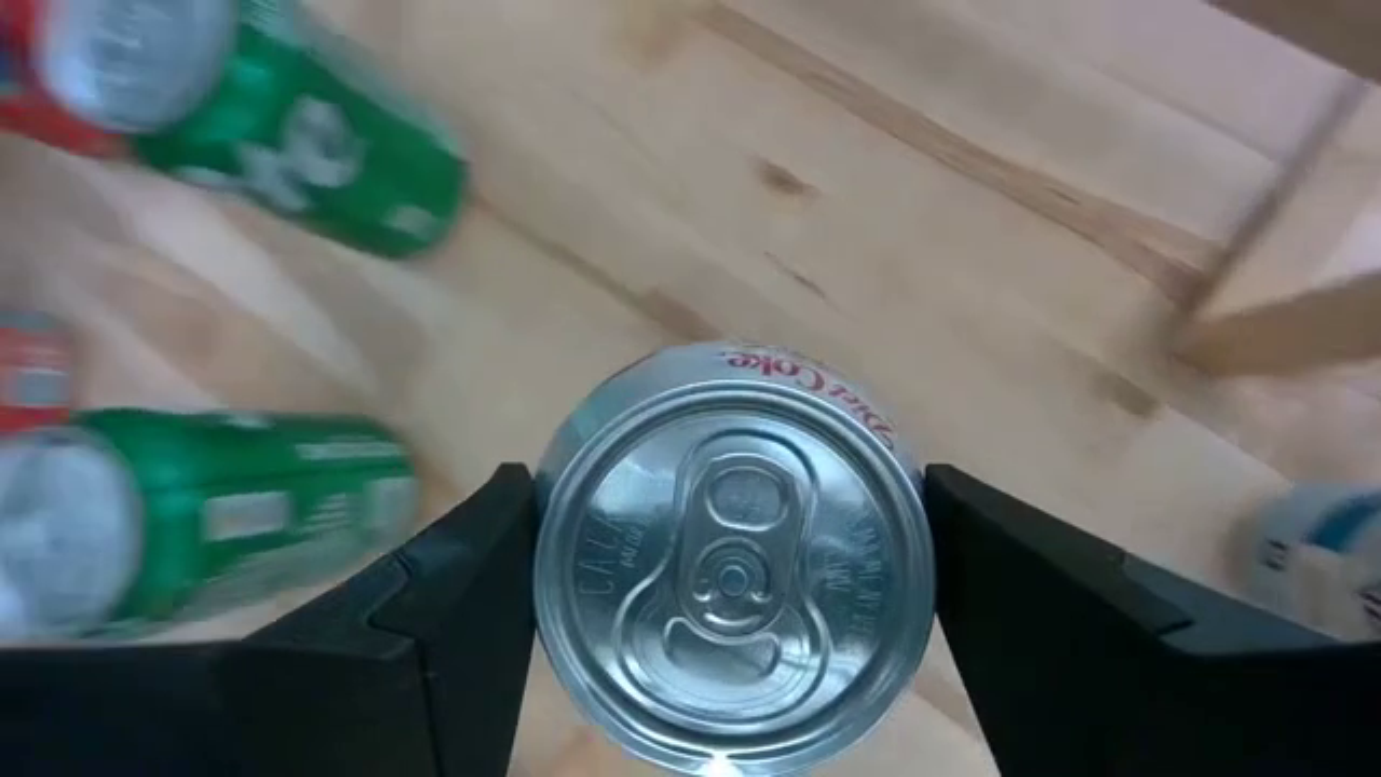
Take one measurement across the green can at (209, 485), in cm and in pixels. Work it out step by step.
Real span ≈ 5.8 cm
Edges: (209, 413), (209, 614)
Apparent span = 614 − 413 = 201 px
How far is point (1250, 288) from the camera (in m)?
0.227
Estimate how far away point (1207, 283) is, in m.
0.236
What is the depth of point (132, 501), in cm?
17.4
